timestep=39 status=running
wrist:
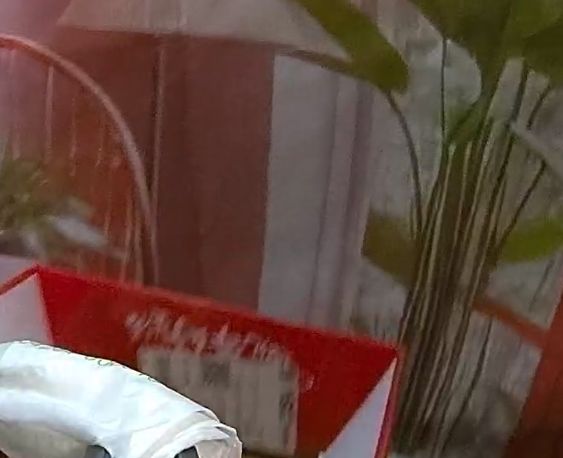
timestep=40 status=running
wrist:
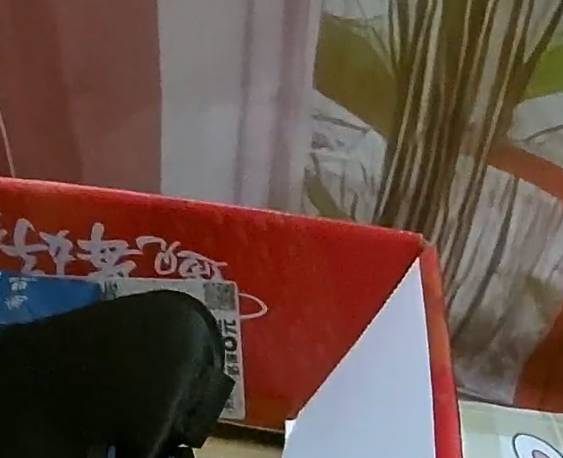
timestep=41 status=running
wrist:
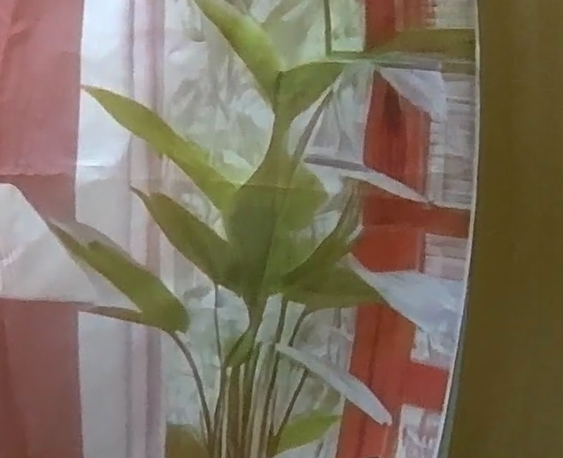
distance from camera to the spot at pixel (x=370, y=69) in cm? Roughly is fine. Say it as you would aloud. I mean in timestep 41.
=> sixty centimetres
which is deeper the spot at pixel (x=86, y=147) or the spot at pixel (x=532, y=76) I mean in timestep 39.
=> the spot at pixel (x=86, y=147)
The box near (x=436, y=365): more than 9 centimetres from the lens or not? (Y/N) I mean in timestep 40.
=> Y
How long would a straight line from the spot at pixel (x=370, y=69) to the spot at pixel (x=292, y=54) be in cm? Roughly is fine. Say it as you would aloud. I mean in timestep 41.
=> eight centimetres
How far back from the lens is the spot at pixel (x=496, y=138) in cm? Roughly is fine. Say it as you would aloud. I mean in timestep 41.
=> sixty-two centimetres
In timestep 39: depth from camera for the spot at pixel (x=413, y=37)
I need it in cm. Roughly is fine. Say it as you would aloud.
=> fifty-one centimetres
